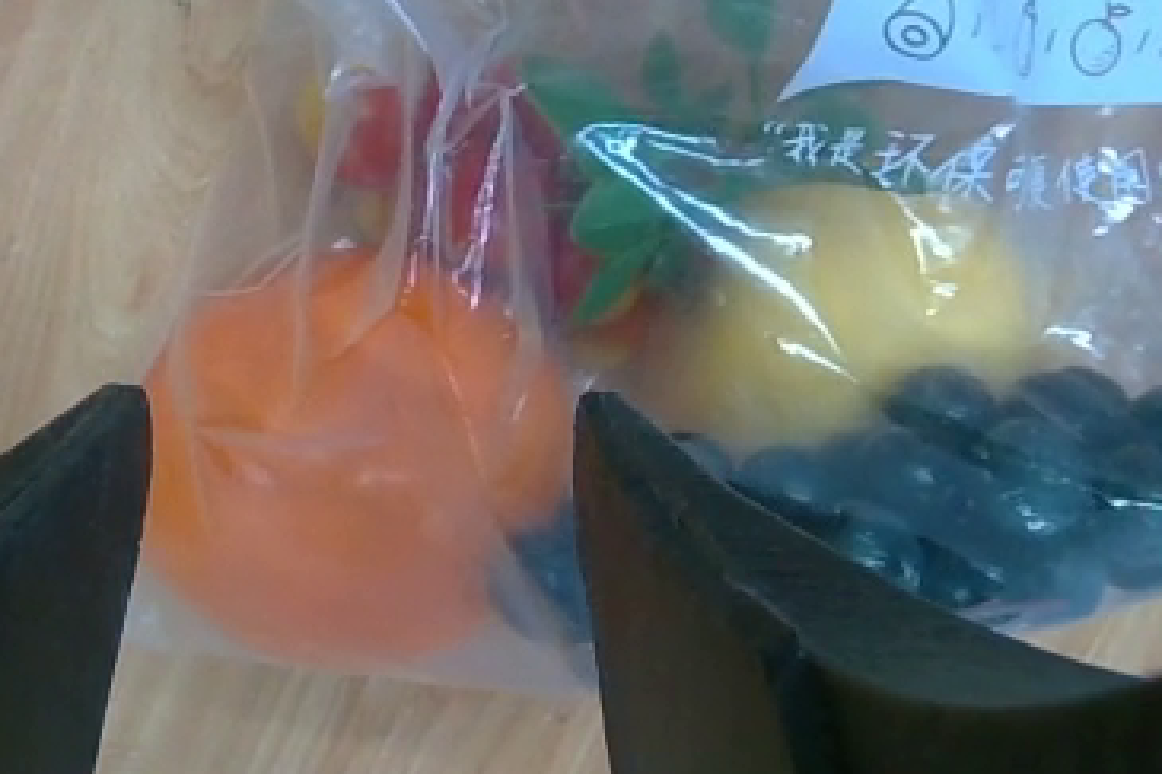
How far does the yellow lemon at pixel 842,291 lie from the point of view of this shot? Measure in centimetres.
18.6 cm
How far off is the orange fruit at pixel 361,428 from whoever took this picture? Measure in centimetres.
20.7 cm
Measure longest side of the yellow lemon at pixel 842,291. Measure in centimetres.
5.8 cm
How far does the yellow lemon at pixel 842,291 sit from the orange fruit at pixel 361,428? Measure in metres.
0.079 m
